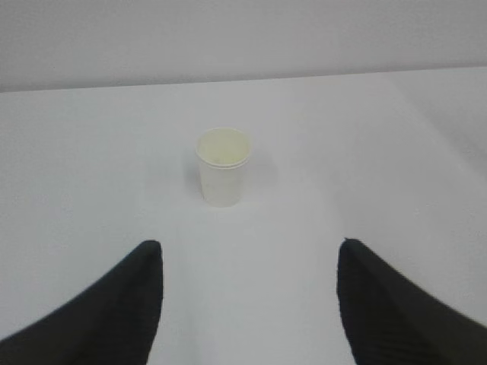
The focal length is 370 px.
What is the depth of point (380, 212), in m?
0.511
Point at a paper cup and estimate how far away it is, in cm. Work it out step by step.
Position in the image: (224, 147)
Edges: (223, 128), (223, 206)
Size in pixels = 206 - 128 = 78 px
Real size ≈ 10.4 cm
Distance = focal length · real size / size in pixels = 370 · 10.4 / 78 = 49.3 cm
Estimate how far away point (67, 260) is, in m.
0.433
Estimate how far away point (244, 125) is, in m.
0.636
